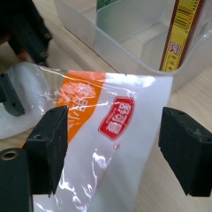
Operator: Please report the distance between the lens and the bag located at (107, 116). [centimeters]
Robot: 16.7
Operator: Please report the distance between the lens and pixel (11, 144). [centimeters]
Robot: 17.6
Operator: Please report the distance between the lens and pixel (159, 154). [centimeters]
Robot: 18.5
